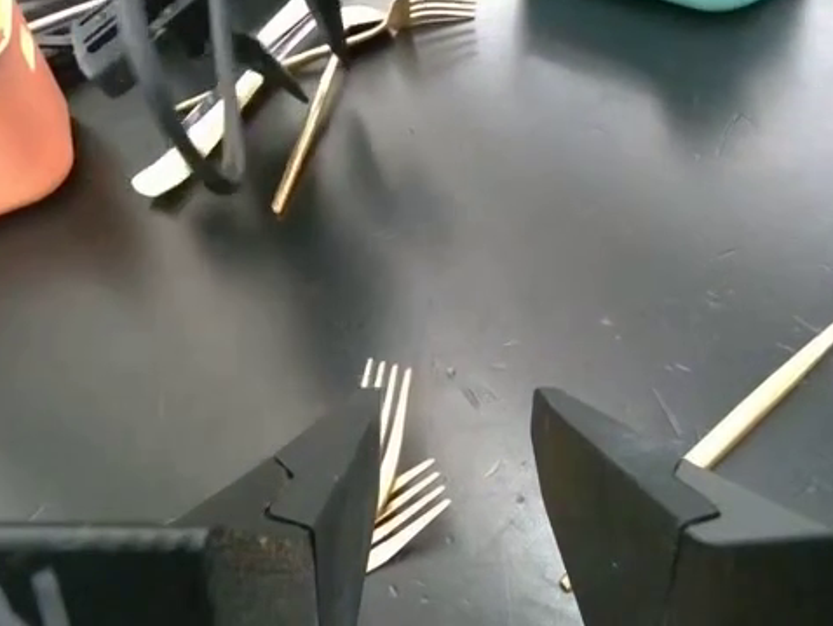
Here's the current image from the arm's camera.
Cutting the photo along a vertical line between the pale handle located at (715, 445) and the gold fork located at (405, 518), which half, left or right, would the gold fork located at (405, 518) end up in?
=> left
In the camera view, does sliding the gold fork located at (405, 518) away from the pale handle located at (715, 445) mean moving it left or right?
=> left
